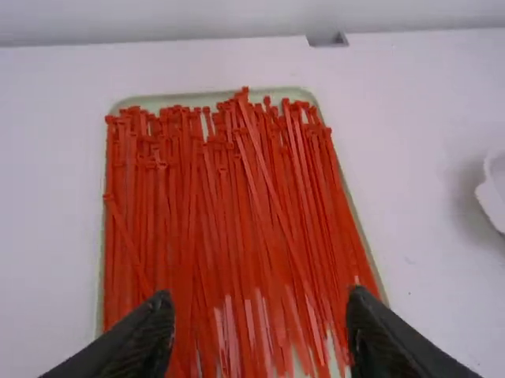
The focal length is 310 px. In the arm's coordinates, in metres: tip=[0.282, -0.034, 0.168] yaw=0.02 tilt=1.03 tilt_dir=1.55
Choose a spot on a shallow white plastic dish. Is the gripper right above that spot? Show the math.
Shallow white plastic dish: at (490, 193)
Where the gripper would land: (244, 357)
Offset right in the picture ≈ 0.256 m
Offset up in the picture ≈ 0.152 m
Picture right, in the arm's axes = (cos(yaw), sin(yaw)) = (cos(0.02), sin(0.02)) = (1.000, 0.020)
Picture up, in the arm's axes = (-sin(yaw), cos(yaw)) = (-0.020, 1.000)
Move = offset right · picture right + offset up · picture up = 0.256 · (1.000, 0.020) + 0.152 · (-0.020, 1.000) = (0.253, 0.157) m
Target = tip + move = (0.282, -0.034) + (0.253, 0.157) = (0.535, 0.123) m
Distance to move = √(0.253² + 0.157²) = 0.298 m
Lined up (within 0.02 m)? 0.298 ≥ 0.02, so no
